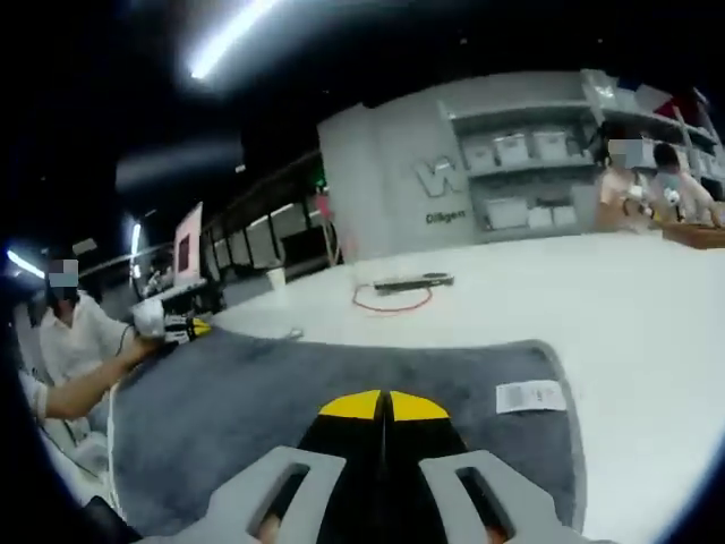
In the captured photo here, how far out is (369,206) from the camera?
248.3 centimetres

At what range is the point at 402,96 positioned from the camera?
2.080 m

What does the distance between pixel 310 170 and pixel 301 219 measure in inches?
29.68

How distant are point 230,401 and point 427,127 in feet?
8.795

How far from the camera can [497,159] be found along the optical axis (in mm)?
1581

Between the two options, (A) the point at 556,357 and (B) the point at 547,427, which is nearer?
(B) the point at 547,427

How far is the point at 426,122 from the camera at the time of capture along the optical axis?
2085mm

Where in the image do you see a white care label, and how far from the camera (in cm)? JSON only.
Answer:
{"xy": [529, 396], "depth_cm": 12.6}

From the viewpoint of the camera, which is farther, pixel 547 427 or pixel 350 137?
pixel 350 137

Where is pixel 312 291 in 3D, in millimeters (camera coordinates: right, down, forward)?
(-197, 27, 715)

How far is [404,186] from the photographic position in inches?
92.94

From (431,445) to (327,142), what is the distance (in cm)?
302.3

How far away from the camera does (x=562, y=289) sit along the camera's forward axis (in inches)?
11.46

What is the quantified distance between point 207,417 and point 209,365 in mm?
151

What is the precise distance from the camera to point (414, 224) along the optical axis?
7.991 feet

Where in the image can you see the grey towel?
(340, 391)

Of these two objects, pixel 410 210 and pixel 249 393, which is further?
pixel 410 210

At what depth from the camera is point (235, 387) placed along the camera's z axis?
221 millimetres

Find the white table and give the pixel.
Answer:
(646,340)

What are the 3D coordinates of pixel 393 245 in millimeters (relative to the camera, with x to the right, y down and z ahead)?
(179, -396, 2504)
